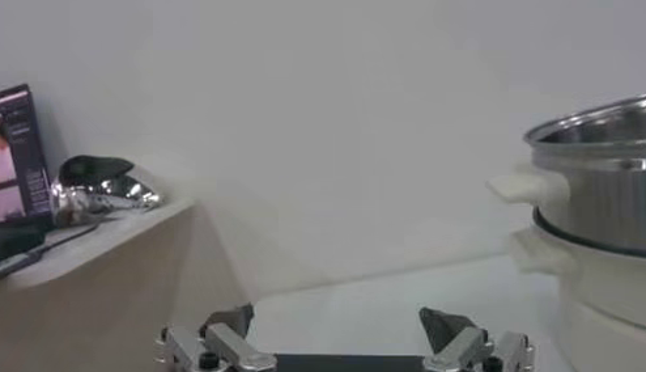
distance from camera to point x=402, y=222: 28.4 inches.
distance from camera to point x=408, y=144: 27.6 inches.
distance from camera to point x=369, y=225: 28.9 inches.
distance from camera to point x=345, y=261: 29.6 inches.
distance from camera to point x=602, y=77: 24.9 inches.
distance from camera to point x=25, y=273: 17.4 inches.
